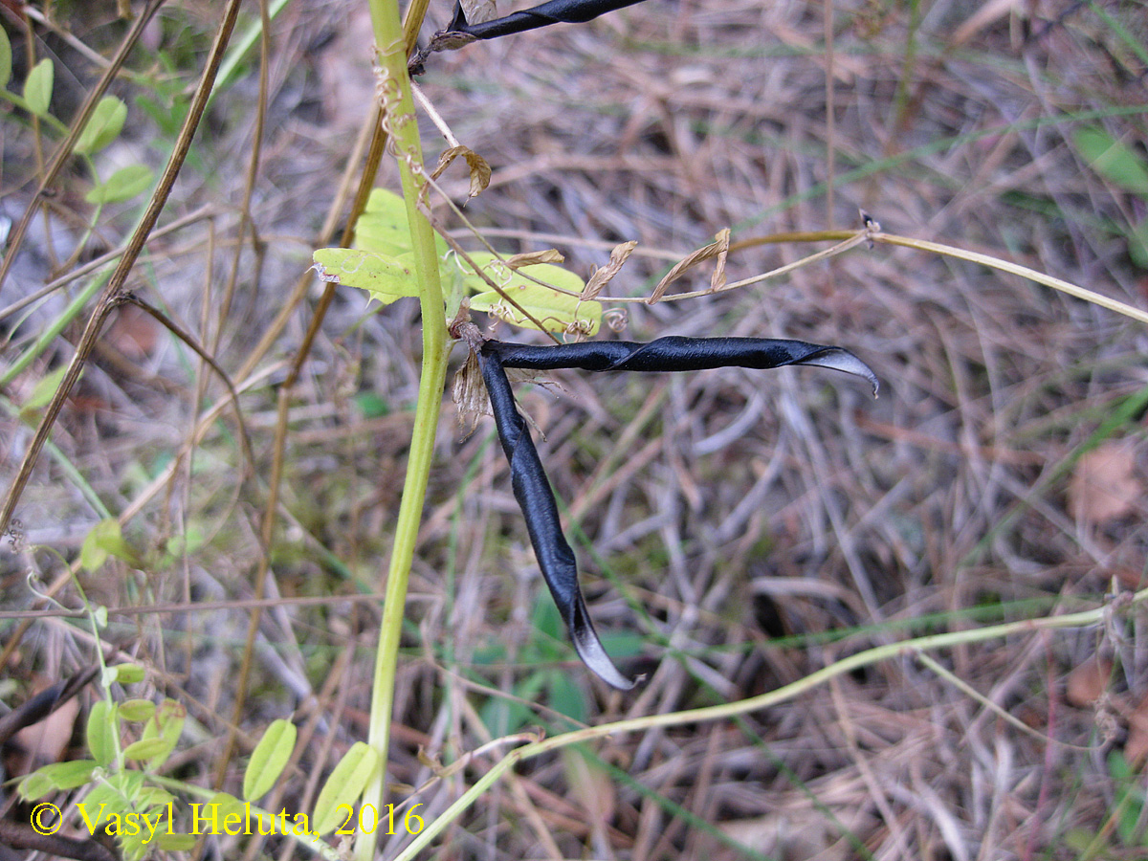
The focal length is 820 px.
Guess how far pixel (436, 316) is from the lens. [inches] 3.6 inches
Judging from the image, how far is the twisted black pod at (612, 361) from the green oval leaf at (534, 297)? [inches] 0.9 inches
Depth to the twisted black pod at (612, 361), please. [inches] 3.3 inches
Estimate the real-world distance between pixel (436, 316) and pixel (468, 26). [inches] 1.2 inches
